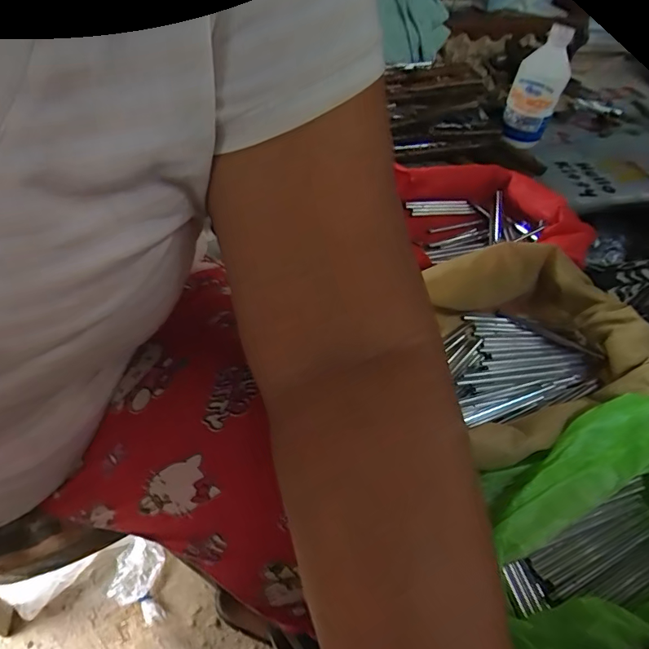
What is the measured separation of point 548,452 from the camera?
1.197 ft

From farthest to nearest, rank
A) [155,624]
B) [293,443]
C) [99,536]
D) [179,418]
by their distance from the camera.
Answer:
[155,624], [99,536], [179,418], [293,443]

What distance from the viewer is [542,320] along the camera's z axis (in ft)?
1.68

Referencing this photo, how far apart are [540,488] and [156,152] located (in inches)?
13.98

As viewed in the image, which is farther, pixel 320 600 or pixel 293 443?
pixel 293 443

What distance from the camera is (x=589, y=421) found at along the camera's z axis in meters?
0.36

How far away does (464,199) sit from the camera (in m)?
0.65

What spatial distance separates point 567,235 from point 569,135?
1.426ft

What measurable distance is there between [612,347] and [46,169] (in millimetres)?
478

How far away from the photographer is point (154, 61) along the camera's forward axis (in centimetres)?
16.7

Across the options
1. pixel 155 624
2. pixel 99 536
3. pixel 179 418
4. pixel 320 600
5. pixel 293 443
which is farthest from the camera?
pixel 155 624

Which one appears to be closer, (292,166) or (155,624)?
(292,166)

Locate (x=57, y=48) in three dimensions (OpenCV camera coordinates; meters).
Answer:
(-0.090, -0.093, 0.156)

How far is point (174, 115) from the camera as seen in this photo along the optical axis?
0.582ft

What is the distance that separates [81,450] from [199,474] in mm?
113

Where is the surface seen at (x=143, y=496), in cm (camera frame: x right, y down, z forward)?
(-12.1, 11.6, 31.1)

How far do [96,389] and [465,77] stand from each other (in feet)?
2.69

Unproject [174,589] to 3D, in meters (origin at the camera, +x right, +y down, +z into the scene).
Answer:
(-0.237, 0.420, 0.732)

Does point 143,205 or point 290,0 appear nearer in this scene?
point 290,0

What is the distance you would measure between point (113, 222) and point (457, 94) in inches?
27.98

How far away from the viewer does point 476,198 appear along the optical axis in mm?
629

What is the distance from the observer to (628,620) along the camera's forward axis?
311mm

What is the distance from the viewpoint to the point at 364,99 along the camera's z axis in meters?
0.20
